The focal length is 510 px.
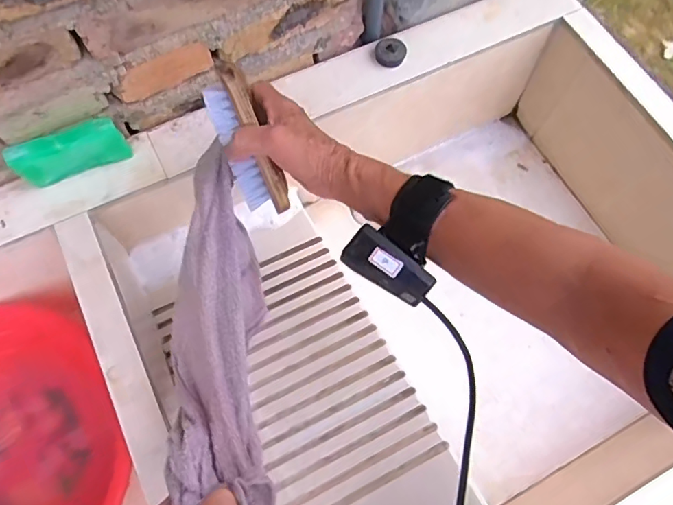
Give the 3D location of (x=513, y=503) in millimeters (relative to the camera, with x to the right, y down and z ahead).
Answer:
(202, 287, 583)

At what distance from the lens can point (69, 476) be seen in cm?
58.1

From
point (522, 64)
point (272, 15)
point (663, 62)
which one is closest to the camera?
point (272, 15)

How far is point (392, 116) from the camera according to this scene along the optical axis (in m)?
0.663

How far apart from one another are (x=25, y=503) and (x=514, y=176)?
2.481ft

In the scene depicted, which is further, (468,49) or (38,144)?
(468,49)

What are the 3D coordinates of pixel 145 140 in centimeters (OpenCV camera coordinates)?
(-21.3, -12.5, 56.8)

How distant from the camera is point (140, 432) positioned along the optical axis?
44.8cm

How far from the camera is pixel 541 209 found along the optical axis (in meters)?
0.759

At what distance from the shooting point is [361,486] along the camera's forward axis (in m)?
0.467

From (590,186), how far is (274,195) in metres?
0.522

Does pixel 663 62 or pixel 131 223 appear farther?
pixel 663 62

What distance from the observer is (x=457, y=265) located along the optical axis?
0.387 meters

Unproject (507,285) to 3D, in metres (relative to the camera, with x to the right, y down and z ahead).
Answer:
(0.120, 0.023, 0.361)

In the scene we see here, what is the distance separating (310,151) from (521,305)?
195 millimetres

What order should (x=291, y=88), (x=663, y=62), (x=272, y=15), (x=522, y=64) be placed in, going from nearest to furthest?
(x=272, y=15), (x=291, y=88), (x=522, y=64), (x=663, y=62)

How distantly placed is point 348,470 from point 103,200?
0.372 m

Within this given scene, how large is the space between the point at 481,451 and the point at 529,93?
509 mm

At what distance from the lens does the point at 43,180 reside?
518 mm

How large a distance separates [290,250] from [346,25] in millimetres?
278

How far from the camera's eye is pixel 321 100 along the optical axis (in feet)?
1.992

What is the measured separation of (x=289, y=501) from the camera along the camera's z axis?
1.514 ft

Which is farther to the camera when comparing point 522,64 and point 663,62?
point 663,62
